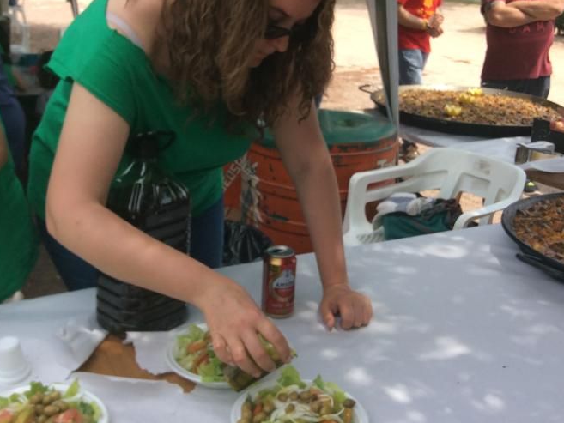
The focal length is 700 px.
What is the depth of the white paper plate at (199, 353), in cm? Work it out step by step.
Edge pixels: (192, 324), (222, 388)
Physical size ~ 13.9 cm
Size in the image = sqrt((222 - 192)**2 + (388 - 324)**2) = 71 px
Distance = focal length * physical size / size in the image = 700 * 13.9 / 71 = 137.0 cm
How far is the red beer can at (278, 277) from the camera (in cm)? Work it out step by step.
Edge pixels: (280, 245), (277, 318)
Physical size ~ 16.8 cm
Size in the image = sqrt((280 - 277)**2 + (318 - 245)**2) = 73 px
Distance = focal length * physical size / size in the image = 700 * 16.8 / 73 = 161.1 cm
